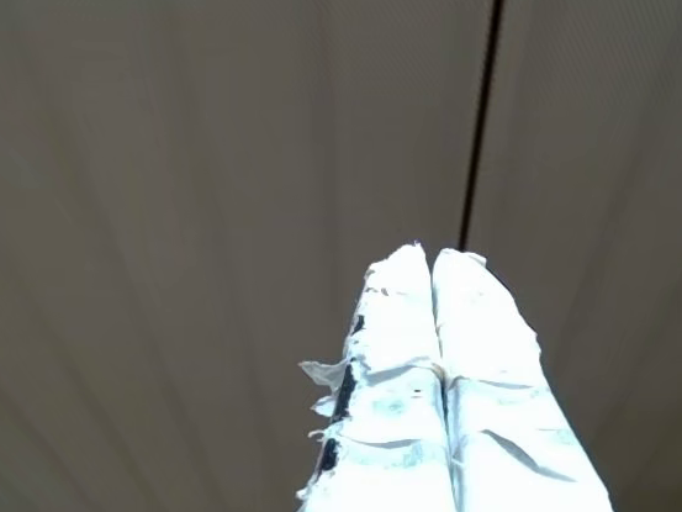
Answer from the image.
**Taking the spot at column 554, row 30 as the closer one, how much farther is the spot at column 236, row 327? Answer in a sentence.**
I'd say 12.8 centimetres.

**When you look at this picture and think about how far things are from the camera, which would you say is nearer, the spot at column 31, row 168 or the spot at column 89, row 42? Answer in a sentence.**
The spot at column 89, row 42 is closest.

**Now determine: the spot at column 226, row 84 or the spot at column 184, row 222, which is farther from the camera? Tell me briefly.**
the spot at column 184, row 222

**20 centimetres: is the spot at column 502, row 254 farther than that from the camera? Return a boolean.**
true

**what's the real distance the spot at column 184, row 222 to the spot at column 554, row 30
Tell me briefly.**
Approximately 15.0 centimetres.

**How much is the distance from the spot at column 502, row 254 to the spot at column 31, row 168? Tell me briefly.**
Roughly 18.3 centimetres.

